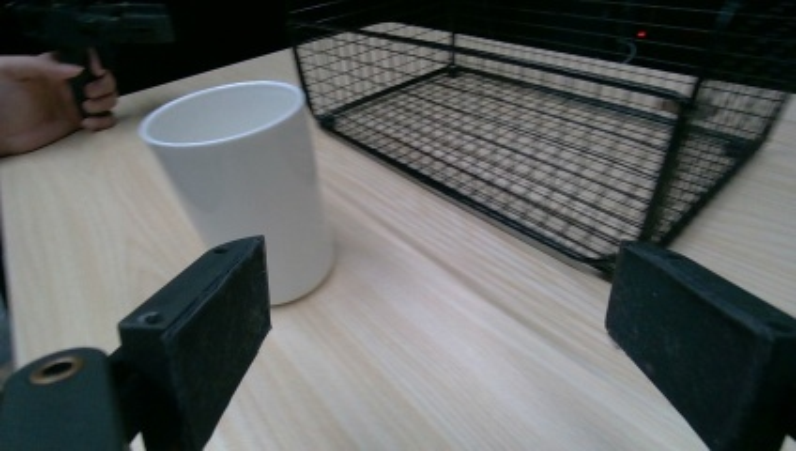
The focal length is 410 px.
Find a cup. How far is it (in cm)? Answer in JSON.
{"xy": [228, 139], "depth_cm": 15.9}
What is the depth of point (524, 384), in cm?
18.2
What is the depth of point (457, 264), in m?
0.244
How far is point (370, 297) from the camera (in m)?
0.227
